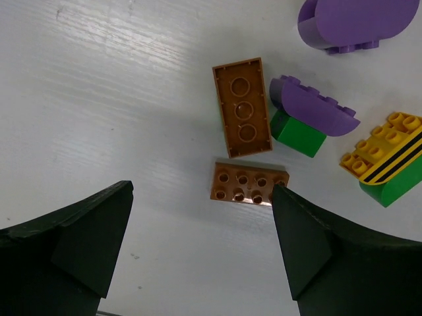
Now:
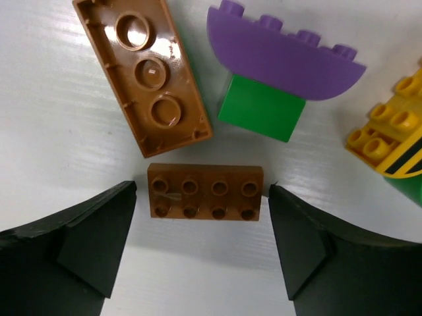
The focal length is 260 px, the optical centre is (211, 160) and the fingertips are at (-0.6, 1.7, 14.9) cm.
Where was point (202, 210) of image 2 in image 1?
[247, 197]
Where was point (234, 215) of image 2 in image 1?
[266, 202]
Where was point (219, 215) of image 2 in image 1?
[257, 201]
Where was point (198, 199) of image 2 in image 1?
[246, 189]
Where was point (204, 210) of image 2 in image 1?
[248, 196]
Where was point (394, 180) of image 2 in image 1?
[367, 186]
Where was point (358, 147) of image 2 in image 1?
[348, 165]
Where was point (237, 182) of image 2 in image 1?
[273, 180]
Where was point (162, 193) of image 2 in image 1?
[224, 183]
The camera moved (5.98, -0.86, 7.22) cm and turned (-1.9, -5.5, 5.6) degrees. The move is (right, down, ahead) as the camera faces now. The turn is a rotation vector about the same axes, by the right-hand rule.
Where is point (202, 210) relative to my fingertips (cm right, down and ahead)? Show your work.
In image 1: (247, 197)
Lens distortion: small
Corrected for the turn = (247, 197) rotated by (1.9, 5.5, -5.6) degrees = (276, 184)
Parallax in x = 276 - 202 = 74 px
Pixels from centre = 276 - 211 = 65 px
Depth = (focal length * move right - pixels from centre * move ahead) / parallax = (260 * 5.98 - 65 * 7.22) / 74 = (1554.8 - 469.3) / 74 = 1085.5 / 74 = 14.7 cm
Right of the camera = (x - centre x) * depth / focal length = (202 - 211) * 14.7 / 260 = -0.5 cm
Down from the camera = (y - centre y) * depth / focal length = (210 - 160) * 14.7 / 260 = 2.8 cm
From the fingertips = (right, down, depth) - fingertips = (-0.5, 2.8, 14.7) - (-0.6, 1.7, 14.9) = (0.1, 1.1, -0.2) cm
If I closed now, would that point be between the fingertips? yes
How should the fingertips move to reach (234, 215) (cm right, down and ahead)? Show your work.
In image 1: (266, 202)
Lens distortion: small
Corrected for the turn = (266, 202) rotated by (1.9, 5.5, -5.6) degrees = (296, 187)
Parallax in x = 296 - 234 = 62 px
Pixels from centre = 296 - 211 = 85 px
Depth = (focal length * move right - pixels from centre * move ahead) / parallax = (260 * 5.98 - 85 * 7.22) / 62 = (1554.8 - 613.7) / 62 = 941.1 / 62 = 15.2 cm
Right of the camera = (x - centre x) * depth / focal length = (234 - 211) * 15.2 / 260 = 1.3 cm
Down from the camera = (y - centre y) * depth / focal length = (215 - 160) * 15.2 / 260 = 3.2 cm
From the fingertips = (right, down, depth) - fingertips = (1.3, 3.2, 15.2) - (-0.6, 1.7, 14.9) = (1.9, 1.5, 0.3) cm
If I closed now, would that point be between the fingertips? maybe
